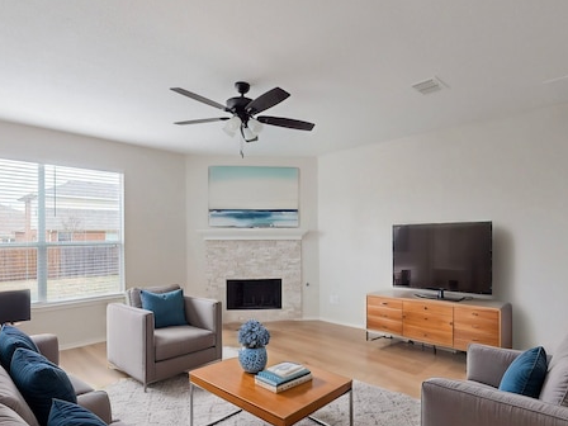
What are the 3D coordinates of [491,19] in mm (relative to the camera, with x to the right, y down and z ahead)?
(1234, -1142, 2208)

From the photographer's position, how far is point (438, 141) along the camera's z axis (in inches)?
178

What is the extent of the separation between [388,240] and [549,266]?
6.26 ft

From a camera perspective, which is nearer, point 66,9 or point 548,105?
point 66,9

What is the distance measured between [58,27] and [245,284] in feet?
13.7

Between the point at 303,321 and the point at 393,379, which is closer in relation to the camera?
the point at 393,379

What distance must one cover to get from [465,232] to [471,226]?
0.09m

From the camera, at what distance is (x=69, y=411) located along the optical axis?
4.41ft

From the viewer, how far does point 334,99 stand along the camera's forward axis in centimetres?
355

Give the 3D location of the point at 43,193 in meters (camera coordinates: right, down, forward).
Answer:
(-2.84, -0.22, 4.67)

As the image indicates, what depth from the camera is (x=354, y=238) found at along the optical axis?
5429mm

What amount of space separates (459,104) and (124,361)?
4.03 m

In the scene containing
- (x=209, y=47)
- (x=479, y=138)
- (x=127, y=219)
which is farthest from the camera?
(x=127, y=219)

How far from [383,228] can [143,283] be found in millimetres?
3476

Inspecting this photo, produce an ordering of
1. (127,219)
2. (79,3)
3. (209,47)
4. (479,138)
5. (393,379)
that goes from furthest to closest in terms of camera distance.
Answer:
(127,219) → (479,138) → (393,379) → (209,47) → (79,3)

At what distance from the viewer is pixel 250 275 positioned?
19.2 ft

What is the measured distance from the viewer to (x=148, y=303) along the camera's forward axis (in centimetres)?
381

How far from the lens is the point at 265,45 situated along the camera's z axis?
103 inches

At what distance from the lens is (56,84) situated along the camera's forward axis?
10.9 feet

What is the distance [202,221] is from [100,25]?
3727 millimetres

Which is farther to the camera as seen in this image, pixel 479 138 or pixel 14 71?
pixel 479 138

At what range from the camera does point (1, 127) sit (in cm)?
438

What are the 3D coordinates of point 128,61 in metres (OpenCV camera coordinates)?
(-1.12, -1.09, 2.88)
